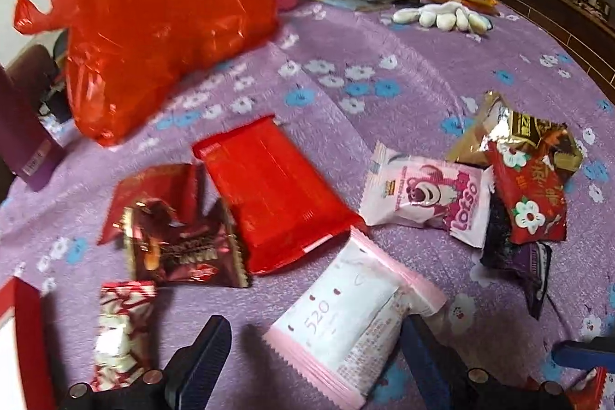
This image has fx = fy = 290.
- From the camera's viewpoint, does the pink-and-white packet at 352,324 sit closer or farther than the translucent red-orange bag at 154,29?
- closer
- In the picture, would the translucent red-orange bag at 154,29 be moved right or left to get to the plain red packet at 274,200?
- right
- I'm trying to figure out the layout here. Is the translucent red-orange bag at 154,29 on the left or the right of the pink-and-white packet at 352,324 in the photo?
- left
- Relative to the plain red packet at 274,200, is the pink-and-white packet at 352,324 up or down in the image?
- down
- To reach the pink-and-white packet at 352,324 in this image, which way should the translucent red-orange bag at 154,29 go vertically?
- down
